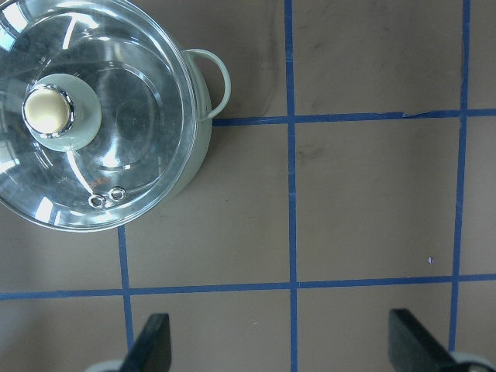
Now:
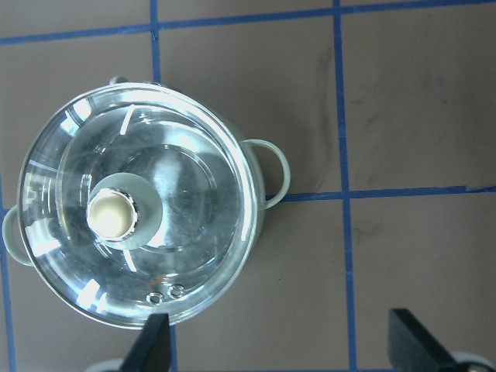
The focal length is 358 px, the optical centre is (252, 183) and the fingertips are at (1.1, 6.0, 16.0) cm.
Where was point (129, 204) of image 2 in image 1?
[66, 103]
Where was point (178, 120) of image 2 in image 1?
[122, 35]
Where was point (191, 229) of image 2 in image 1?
[139, 148]
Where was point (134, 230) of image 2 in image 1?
[70, 128]
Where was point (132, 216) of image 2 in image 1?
[68, 114]
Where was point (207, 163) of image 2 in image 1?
[151, 79]
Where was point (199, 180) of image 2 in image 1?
[146, 98]
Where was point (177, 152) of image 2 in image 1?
[122, 69]
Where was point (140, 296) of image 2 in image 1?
[82, 199]
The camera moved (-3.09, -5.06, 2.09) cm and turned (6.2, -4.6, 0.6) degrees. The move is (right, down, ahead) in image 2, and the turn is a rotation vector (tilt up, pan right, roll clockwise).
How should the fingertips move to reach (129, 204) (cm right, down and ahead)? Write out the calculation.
Same point in image 1: (66, 103)
Lens distortion: small
Without the rotation = (66, 103) rotated by (-6.2, 4.6, -0.6) degrees = (103, 147)
Shift in y = 147 - 204 = -57 px
Pixels from centre = 147 - 183 = -36 px
Depth = (focal length * move down - pixels from centre * move ahead) / shift = (358 * (-5.06) - (-36) * 2.09) / (-57) = (-1811.48 - (-75.24)) / (-57) = -1736.24 / (-57) = 30.5 cm
Right of the camera = (x - centre x) * depth / focal length = (129 - 252) * 30.5 / 358 = -10.5 cm
Down from the camera = (y - centre y) * depth / focal length = (204 - 183) * 30.5 / 358 = 1.8 cm
From the fingertips = (right, down, depth) - fingertips = (-10.5, 1.8, 30.5) - (1.1, 6.0, 16.0) = (-11.6, -4.2, 14.5) cm
Would the fingertips close on that exact spot? no
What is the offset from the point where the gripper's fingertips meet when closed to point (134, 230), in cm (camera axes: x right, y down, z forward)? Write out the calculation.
Same point in image 1: (70, 128)
Lens distortion: small
Without the rotation = (70, 128) rotated by (-6.2, 4.6, -0.6) degrees = (106, 170)
Shift in y = 170 - 230 = -60 px
Pixels from centre = 170 - 183 = -13 px
Depth = (focal length * move down - pixels from centre * move ahead) / shift = (358 * (-5.06) - (-13) * 2.09) / (-60) = (-1811.48 - (-27.17)) / (-60) = -1784.31 / (-60) = 29.7 cm
Right of the camera = (x - centre x) * depth / focal length = (134 - 252) * 29.7 / 358 = -9.8 cm
Down from the camera = (y - centre y) * depth / focal length = (230 - 183) * 29.7 / 358 = 3.9 cm
From the fingertips = (right, down, depth) - fingertips = (-9.8, 3.9, 29.7) - (1.1, 6.0, 16.0) = (-10.9, -2.1, 13.7) cm
Would the fingertips close on that exact spot? no
